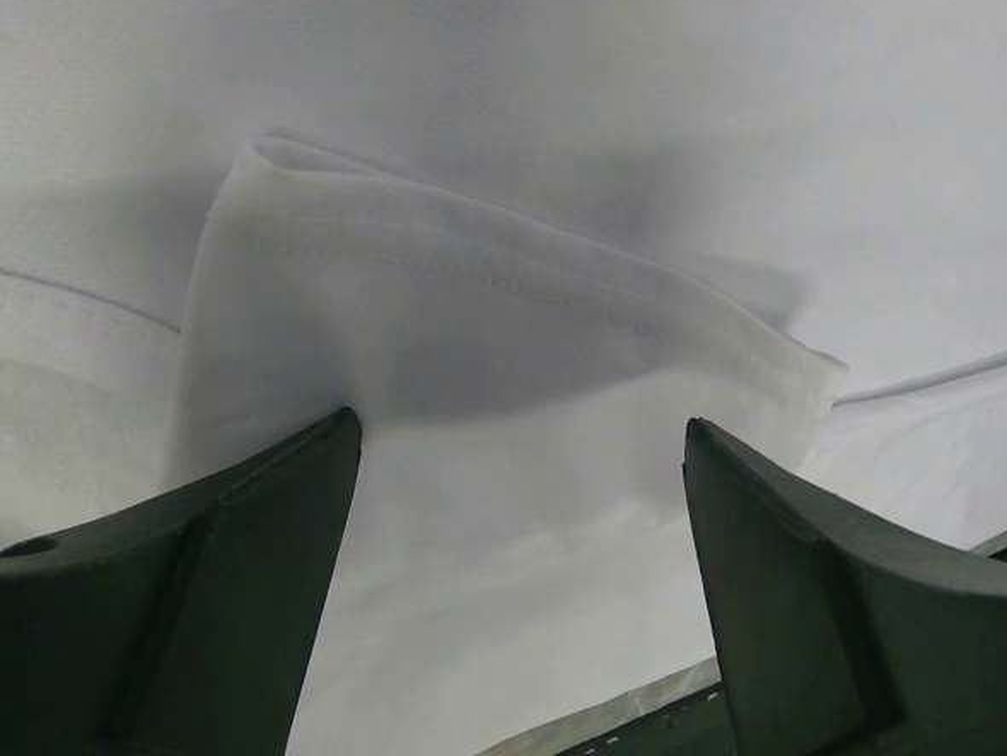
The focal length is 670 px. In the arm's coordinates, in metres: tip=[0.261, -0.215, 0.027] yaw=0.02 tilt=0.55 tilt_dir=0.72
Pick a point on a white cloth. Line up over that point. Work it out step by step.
White cloth: at (524, 367)
Spot straight below the gripper: (491, 392)
Gap right in the image ≈ 0.009 m
Gap up in the image ≈ 0.005 m
Image right, in the arm's axes = (cos(yaw), sin(yaw)) = (cos(0.02), sin(0.02)) = (1.000, 0.020)
Image up, in the arm's axes = (-sin(yaw), cos(yaw)) = (-0.020, 1.000)
Move = gap right * image right + gap up * image up = 0.009 * (1.000, 0.020) + 0.005 * (-0.020, 1.000) = (0.009, 0.005) m
Target = tip + move = (0.261, -0.215) + (0.009, 0.005) = (0.270, -0.210) m
Distance to move = sqrt(0.009^2 + 0.005^2) = 0.010 m
Lined up already (within 0.02 m)? 0.010 < 0.02, so yes
